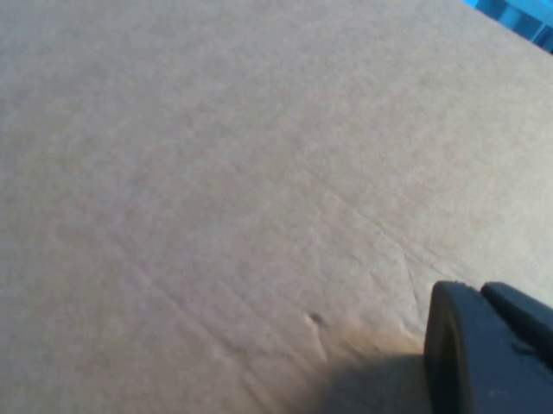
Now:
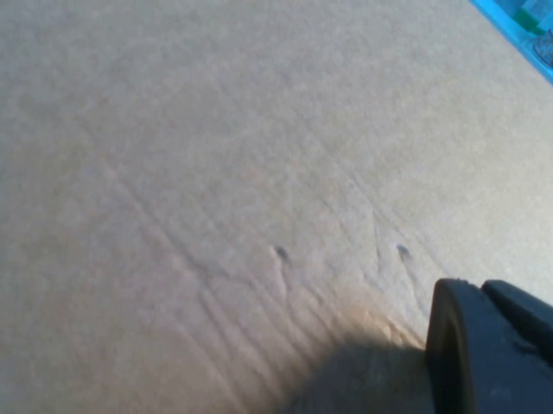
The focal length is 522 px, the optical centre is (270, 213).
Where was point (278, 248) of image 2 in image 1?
[313, 314]
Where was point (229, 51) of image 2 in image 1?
[238, 131]
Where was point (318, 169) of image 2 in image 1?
[341, 225]
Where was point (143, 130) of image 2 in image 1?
[168, 230]
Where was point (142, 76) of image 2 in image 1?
[161, 178]
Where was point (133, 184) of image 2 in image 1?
[166, 284]
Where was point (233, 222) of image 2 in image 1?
[265, 298]
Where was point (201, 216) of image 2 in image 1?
[234, 300]
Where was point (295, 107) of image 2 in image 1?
[309, 168]
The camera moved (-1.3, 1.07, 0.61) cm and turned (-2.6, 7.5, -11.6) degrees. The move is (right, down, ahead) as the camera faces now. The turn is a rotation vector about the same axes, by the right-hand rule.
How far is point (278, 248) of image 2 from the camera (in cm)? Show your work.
Same point in image 1: (313, 314)
Lens distortion: small
Corrected for the turn = (313, 314) rotated by (2.6, -7.5, 11.6) degrees = (226, 289)
Disparity in x = 226 - 278 = -52 px
Pixels from centre = 226 - 270 = -44 px
Depth = (focal length * move right - pixels from centre * move ahead) / disparity = (522 * (-1.3) - (-44) * 0.61) / (-52) = (-678.6 - (-26.84)) / (-52) = -651.76 / (-52) = 12.5 cm
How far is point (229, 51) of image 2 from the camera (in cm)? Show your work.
Same point in image 1: (238, 131)
Lens distortion: small
Corrected for the turn = (238, 131) rotated by (2.6, -7.5, 11.6) degrees = (188, 93)
Disparity in y = 93 - 51 = 42 px
Pixels from centre = 93 - 213 = -120 px
Depth = (focal length * move down - pixels from centre * move ahead) / disparity = (522 * 1.07 - (-120) * 0.61) / 42 = (558.54 - (-73.2)) / 42 = 631.74 / 42 = 15.0 cm
